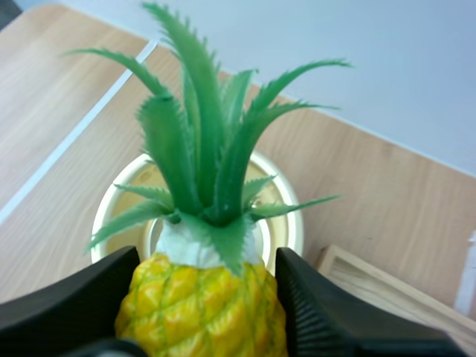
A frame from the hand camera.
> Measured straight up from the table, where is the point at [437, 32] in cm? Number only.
13.7
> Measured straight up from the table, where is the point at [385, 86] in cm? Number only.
7.3
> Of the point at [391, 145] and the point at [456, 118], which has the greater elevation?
point at [456, 118]
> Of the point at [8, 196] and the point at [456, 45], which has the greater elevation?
point at [456, 45]
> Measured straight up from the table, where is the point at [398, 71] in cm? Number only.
9.4
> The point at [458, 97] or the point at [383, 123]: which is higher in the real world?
point at [458, 97]
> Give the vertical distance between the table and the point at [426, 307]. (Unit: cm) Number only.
1.6
